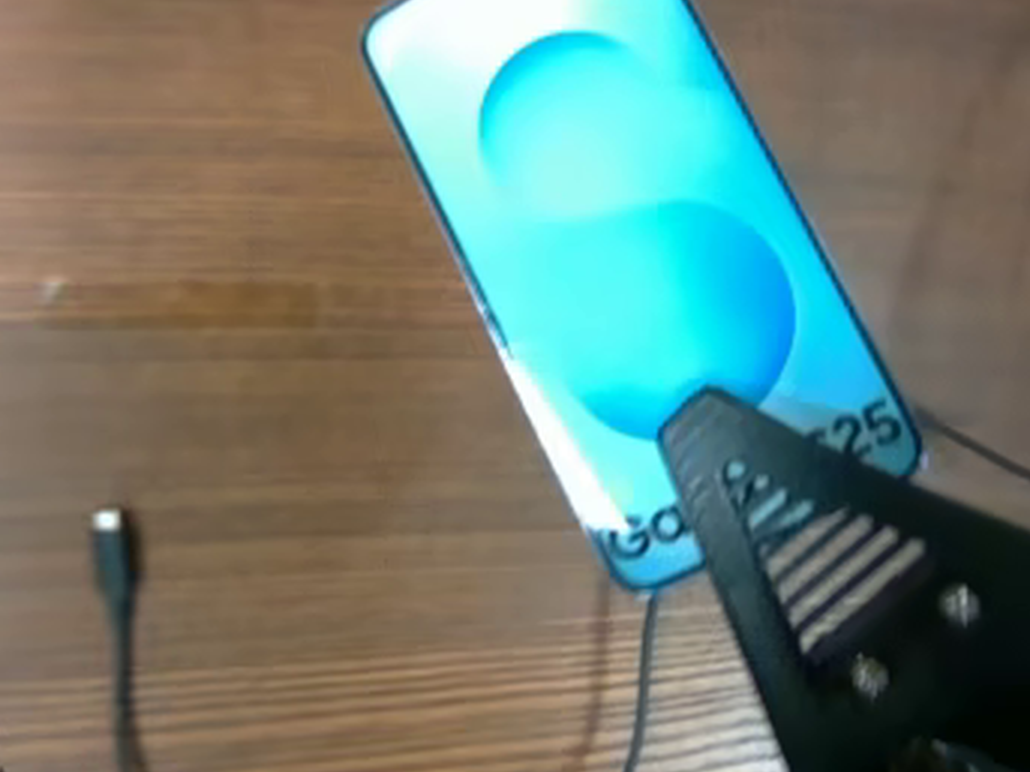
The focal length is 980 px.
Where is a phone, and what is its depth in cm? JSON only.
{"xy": [635, 244], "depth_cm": 20.3}
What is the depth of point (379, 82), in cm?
21.9
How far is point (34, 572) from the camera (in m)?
0.33
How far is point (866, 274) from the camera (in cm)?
37.7
